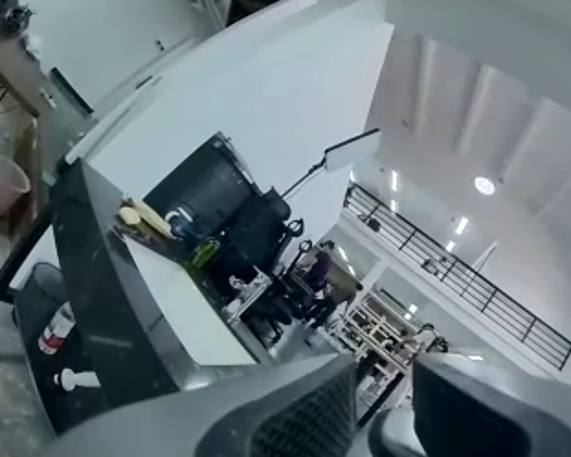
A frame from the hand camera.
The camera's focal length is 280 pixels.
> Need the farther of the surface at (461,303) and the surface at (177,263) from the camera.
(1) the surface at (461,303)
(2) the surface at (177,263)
(1) the surface at (461,303)
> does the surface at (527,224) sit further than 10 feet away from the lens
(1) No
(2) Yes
(2) Yes
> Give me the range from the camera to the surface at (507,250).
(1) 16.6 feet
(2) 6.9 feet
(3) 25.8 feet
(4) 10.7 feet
(1) 16.6 feet
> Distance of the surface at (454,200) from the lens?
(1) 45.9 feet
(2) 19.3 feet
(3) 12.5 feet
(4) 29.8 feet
(2) 19.3 feet
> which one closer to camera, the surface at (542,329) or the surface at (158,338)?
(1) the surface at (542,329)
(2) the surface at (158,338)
(2) the surface at (158,338)
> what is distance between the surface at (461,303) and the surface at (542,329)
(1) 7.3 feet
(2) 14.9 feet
(1) 7.3 feet
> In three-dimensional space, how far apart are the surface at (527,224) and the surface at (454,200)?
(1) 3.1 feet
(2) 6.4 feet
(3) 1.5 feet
(2) 6.4 feet
